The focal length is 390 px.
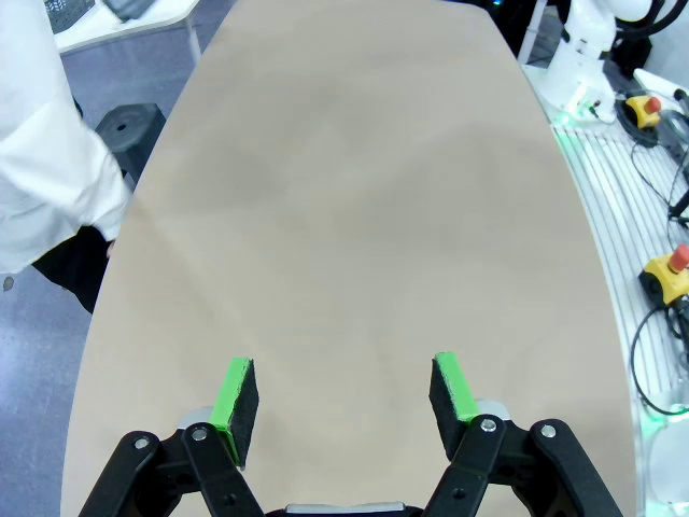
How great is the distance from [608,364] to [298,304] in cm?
34.6

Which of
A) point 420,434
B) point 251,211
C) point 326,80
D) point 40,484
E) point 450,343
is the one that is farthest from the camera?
point 40,484

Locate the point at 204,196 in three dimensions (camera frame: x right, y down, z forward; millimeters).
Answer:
(-172, -85, 454)

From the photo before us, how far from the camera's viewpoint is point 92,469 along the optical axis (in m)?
0.29

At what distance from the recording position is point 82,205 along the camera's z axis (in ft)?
1.34

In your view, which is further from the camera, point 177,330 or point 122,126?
point 122,126

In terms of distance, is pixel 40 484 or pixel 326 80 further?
pixel 40 484

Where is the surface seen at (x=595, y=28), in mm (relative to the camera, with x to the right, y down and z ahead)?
(515, -483, 569)

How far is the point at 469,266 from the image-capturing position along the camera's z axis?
1.345 feet

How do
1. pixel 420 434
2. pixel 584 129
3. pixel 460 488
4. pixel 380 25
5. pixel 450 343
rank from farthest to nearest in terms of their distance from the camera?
pixel 584 129 > pixel 380 25 > pixel 450 343 > pixel 420 434 > pixel 460 488

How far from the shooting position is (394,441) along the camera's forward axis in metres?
0.32

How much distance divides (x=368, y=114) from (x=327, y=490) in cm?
47.3

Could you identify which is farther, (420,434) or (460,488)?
(420,434)

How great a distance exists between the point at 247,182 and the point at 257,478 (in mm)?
335

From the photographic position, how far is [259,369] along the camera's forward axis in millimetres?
352

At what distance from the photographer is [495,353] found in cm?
36.1

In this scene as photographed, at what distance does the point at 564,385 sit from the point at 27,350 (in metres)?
1.80

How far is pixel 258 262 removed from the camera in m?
0.41

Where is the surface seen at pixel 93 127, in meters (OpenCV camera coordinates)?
(-1.473, -0.810, 1.865)

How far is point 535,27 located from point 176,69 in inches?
83.34

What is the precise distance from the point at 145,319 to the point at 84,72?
2.91m

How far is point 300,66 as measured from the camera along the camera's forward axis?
59.5 centimetres

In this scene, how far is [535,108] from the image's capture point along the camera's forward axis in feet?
1.83
